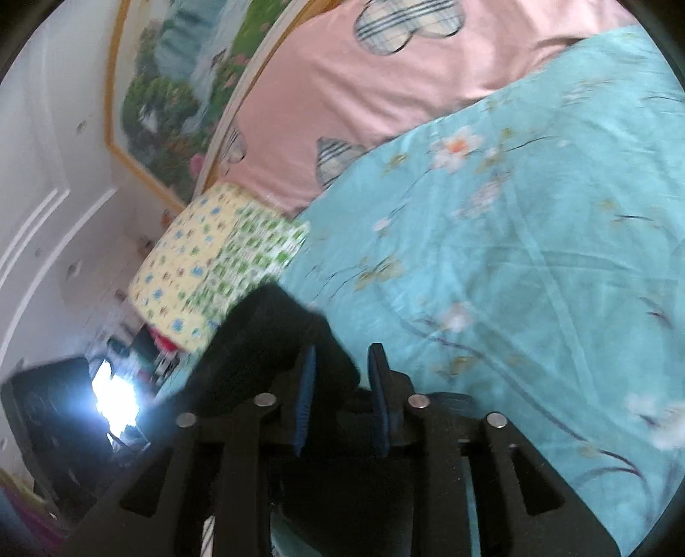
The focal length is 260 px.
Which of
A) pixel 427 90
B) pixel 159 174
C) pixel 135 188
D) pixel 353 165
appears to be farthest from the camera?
pixel 135 188

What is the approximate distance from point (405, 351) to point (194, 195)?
4.893ft

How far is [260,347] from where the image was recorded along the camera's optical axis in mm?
119

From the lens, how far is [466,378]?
0.142 meters

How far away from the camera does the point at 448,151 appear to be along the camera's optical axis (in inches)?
13.77

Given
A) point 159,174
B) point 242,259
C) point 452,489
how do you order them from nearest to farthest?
point 452,489
point 242,259
point 159,174

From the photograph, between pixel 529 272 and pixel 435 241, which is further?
pixel 435 241

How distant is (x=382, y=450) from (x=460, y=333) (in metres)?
0.131

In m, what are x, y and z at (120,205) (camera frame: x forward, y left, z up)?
(1.869, 2.200, 0.774)

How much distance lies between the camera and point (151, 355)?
228.9 centimetres

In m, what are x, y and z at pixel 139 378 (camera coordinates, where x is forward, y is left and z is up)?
(2.187, 2.265, -1.081)

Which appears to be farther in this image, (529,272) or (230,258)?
(230,258)

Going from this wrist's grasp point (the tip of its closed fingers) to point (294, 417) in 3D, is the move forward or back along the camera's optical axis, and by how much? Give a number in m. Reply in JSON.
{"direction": "back", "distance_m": 0.055}

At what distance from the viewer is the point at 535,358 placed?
0.356 ft

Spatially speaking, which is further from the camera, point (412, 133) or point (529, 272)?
point (412, 133)

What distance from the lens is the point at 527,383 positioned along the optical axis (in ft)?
0.341

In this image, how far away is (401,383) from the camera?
89 millimetres

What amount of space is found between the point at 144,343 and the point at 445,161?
312.6 cm

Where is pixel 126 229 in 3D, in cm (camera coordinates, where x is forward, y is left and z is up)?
(221.3, 242.5, 59.4)

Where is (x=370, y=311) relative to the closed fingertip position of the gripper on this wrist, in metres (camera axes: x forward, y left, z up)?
(0.154, -0.031, 0.005)

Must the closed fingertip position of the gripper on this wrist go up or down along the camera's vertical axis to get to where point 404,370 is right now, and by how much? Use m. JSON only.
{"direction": "down", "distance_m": 0.034}

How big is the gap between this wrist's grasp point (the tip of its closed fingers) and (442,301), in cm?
12.0

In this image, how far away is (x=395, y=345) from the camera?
22.3 centimetres

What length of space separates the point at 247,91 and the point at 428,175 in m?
0.754

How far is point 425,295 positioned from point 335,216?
39.2cm

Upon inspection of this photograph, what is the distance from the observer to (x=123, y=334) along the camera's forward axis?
7.296 ft

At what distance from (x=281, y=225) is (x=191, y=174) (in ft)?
2.949
